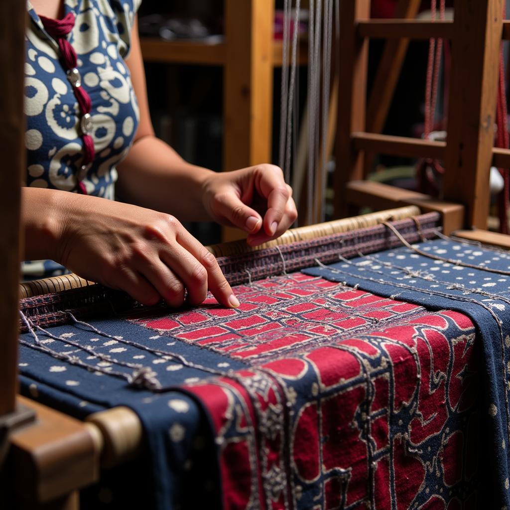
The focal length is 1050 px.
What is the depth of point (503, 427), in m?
0.860
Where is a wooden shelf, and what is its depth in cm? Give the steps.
Position in the image: (203, 52)
Edge pixels: (142, 51), (307, 56)
Apparent size = √((307 − 142)² + (56 − 51)²) = 165 px
True size ≈ 28.9 cm
Distance from the camera = focal length × true size / apparent size = 1050 × 28.9 / 165 = 183.9 cm
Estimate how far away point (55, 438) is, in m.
0.675
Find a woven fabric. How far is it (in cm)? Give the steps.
Position in the image: (237, 268)
Edge pixels: (20, 322), (436, 225)
Apparent size = √((436 − 20)² + (322 − 225)²) = 427 px
True size ≈ 39.6 cm
Distance from the camera = focal length × true size / apparent size = 1050 × 39.6 / 427 = 97.4 cm
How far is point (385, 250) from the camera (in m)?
1.067
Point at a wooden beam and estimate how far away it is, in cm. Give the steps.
Position in the image: (401, 198)
Edge pixels: (347, 188), (463, 216)
Apparent size = √((463 − 347)² + (216 − 188)²) = 119 px
True size ≈ 13.8 cm
Distance from the camera = focal length × true size / apparent size = 1050 × 13.8 / 119 = 121.8 cm
